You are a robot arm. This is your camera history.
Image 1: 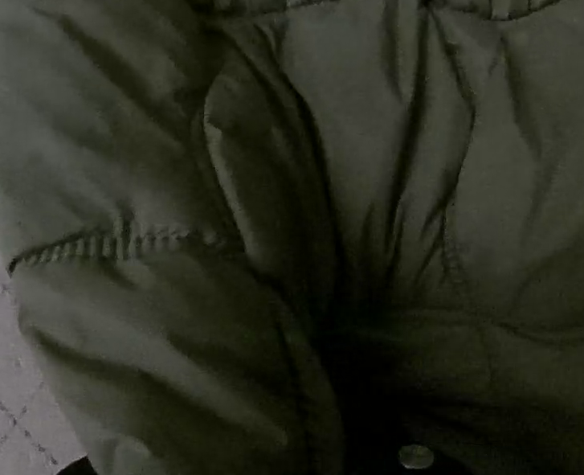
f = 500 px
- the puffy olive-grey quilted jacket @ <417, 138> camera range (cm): 12.5
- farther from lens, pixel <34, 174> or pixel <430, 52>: pixel <430, 52>
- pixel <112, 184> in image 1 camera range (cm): 9.6
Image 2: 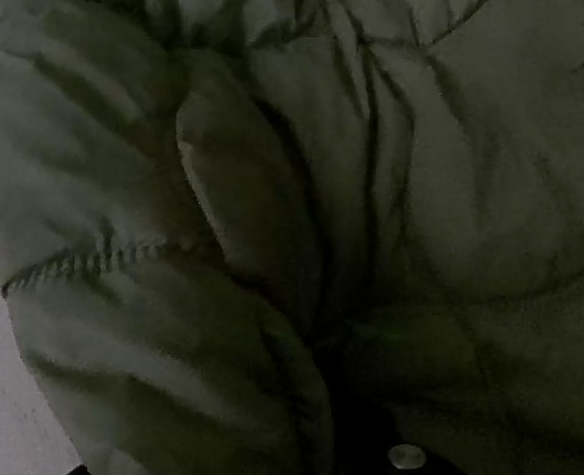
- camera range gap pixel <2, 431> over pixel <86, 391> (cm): 9.8
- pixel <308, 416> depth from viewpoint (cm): 9.1
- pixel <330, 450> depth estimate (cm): 8.9
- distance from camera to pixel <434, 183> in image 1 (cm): 12.4
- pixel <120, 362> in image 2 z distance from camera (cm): 8.2
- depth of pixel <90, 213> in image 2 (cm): 9.5
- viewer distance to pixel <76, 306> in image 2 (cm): 8.6
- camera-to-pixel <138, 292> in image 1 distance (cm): 8.8
